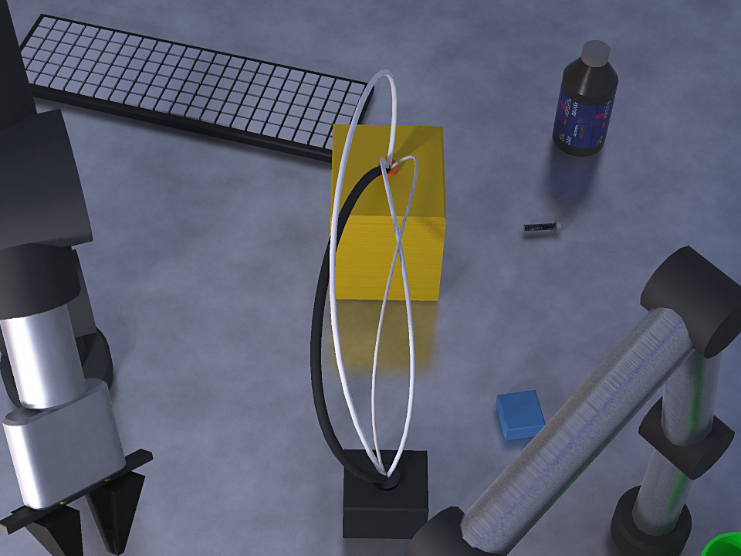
**Question:** Judging from the image, how far is the keyboard at (189, 86) from the block at (519, 415)?
**Answer:** Measured in 3D, the distance from the keyboard at (189, 86) to the block at (519, 415) is 0.59 m.

**Question:** Judging from the image, how far is the bottle at (586, 102) from the bolt at (544, 226)?
**Answer:** Measured in 3D, the distance from the bottle at (586, 102) to the bolt at (544, 226) is 0.15 m.

**Question:** Judging from the image, how far is point (148, 345) from point (238, 542)?
**Answer:** Measured in 3D, the distance from point (148, 345) to point (238, 542) is 0.25 m.

**Question:** Judging from the image, how far is point (387, 71) from point (245, 4)?
**Answer:** Measured in 3D, the distance from point (387, 71) to point (245, 4) is 0.52 m.

**Question:** Judging from the image, how far is point (709, 430) from point (356, 350)?
**Answer:** Measured in 3D, the distance from point (709, 430) to point (356, 350) is 0.42 m.

**Question:** Could you estimate how far the block at (519, 415) is from the camera?
**Answer:** From the viewpoint of this photo, the block at (519, 415) is 1.36 m away.

